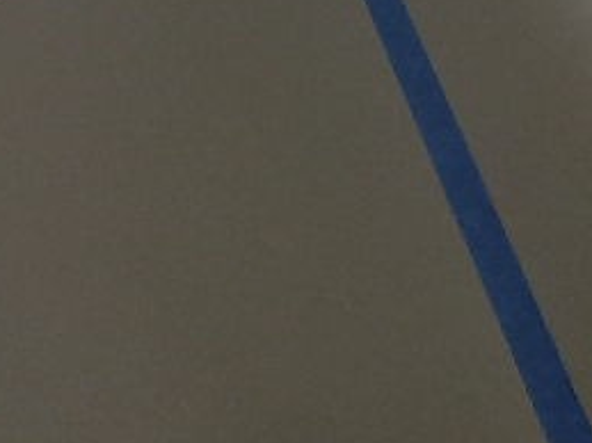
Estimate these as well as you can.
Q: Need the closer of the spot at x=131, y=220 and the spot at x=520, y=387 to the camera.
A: The spot at x=520, y=387
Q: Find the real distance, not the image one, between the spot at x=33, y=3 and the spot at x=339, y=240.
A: 131 millimetres
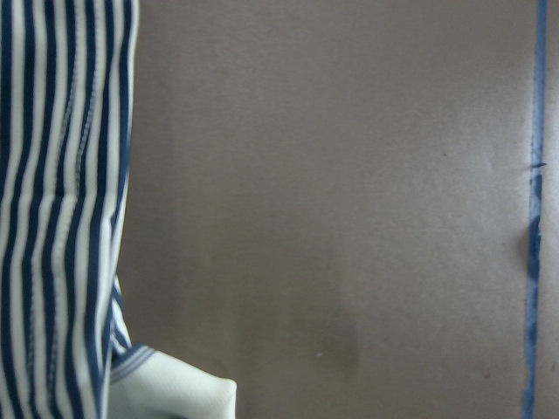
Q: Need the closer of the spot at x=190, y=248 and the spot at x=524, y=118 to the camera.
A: The spot at x=190, y=248
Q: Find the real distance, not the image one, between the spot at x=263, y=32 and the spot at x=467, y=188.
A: 137 millimetres
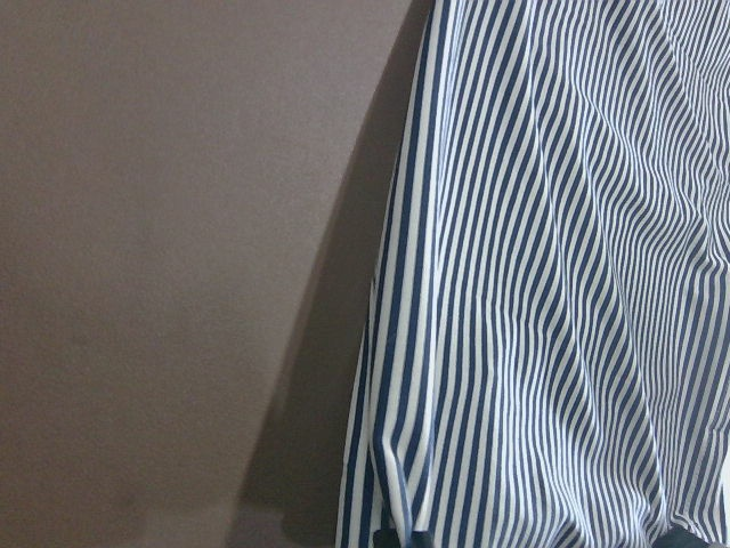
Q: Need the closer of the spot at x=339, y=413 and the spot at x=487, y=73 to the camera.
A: The spot at x=339, y=413
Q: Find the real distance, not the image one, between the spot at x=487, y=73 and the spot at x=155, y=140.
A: 154 millimetres
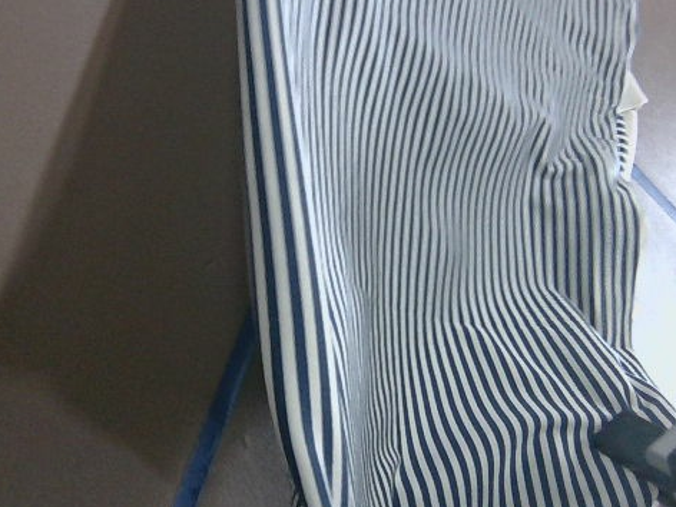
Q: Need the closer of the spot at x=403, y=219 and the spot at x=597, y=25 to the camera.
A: The spot at x=403, y=219
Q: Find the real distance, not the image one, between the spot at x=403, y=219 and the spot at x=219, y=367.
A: 106 millimetres
